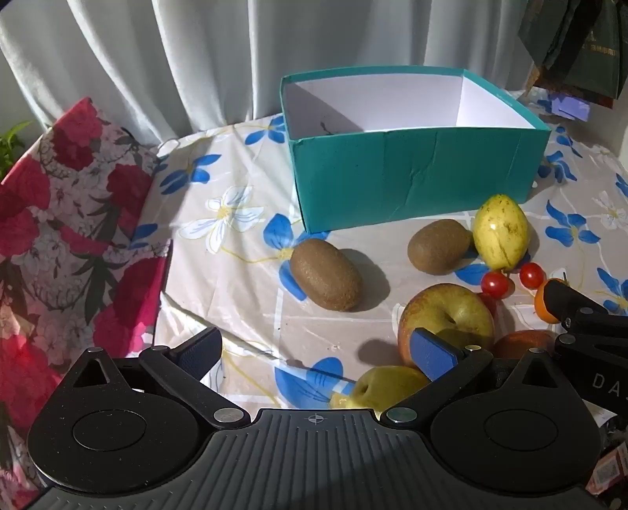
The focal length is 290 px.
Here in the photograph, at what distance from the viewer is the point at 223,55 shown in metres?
0.384

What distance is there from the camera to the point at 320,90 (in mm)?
364

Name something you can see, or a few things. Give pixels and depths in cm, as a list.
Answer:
- apple (446, 314): 17.3 cm
- reddish fruit (522, 343): 15.6 cm
- small greenish fruit (387, 387): 15.4 cm

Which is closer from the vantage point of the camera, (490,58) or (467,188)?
(467,188)

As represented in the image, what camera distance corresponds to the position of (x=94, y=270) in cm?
28.1

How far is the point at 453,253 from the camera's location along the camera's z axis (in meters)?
0.236

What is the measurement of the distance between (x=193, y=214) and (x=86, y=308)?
0.180 meters

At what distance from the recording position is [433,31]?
40.6cm

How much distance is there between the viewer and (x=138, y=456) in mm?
41

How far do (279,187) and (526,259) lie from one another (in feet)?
0.982

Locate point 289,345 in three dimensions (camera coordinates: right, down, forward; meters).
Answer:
(-0.020, 0.070, 0.231)

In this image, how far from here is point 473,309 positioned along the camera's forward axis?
171 millimetres

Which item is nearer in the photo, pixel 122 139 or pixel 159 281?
pixel 159 281

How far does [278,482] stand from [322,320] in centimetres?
20.0

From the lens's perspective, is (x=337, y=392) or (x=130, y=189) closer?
(x=337, y=392)

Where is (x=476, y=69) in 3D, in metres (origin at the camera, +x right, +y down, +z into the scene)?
(0.351, -0.409, 0.464)

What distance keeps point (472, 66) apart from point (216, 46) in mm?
509

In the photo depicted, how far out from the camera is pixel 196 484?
3.8cm
